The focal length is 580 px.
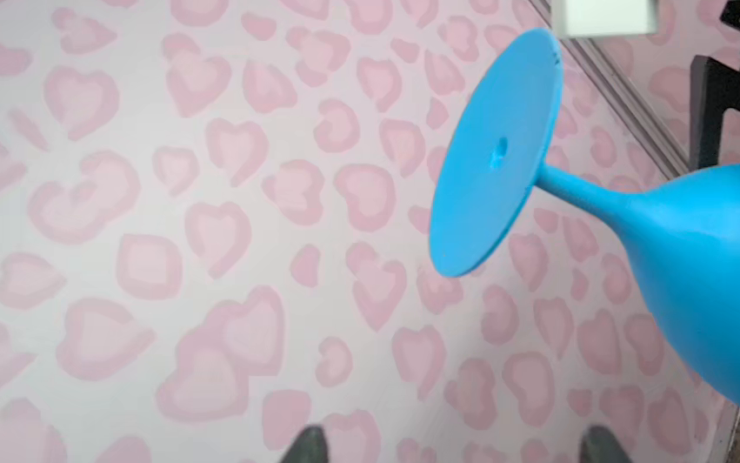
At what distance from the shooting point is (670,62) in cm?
74.9

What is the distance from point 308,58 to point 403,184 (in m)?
0.17

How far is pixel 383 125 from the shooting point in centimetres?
65.5

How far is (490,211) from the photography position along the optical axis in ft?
0.53

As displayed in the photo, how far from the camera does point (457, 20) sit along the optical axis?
73.3 centimetres

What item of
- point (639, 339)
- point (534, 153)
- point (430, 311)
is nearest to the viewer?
point (534, 153)

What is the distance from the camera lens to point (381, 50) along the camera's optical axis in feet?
2.21

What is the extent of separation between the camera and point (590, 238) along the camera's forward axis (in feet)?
2.43

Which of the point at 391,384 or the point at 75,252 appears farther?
the point at 391,384

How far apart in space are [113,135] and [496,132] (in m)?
0.46

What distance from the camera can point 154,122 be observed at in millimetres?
559

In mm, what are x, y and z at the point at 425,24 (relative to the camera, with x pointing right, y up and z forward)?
(71, 246, 710)

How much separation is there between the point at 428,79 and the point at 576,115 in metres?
0.24

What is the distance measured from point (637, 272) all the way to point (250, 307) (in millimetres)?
420

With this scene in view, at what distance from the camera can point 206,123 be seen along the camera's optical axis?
1.897ft

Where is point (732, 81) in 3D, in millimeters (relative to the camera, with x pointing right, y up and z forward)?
(146, 55, 211)

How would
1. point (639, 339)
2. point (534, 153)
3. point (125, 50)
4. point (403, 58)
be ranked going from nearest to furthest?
point (534, 153) < point (125, 50) < point (403, 58) < point (639, 339)

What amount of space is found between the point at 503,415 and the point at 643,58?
49.7 centimetres

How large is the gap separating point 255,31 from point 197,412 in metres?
0.34

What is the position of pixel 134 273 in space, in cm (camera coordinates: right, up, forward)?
(-19.0, -2.7, 52.7)

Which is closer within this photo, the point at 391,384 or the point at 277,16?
the point at 391,384

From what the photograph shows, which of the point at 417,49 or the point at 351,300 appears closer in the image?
the point at 351,300

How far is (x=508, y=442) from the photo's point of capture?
0.63 meters
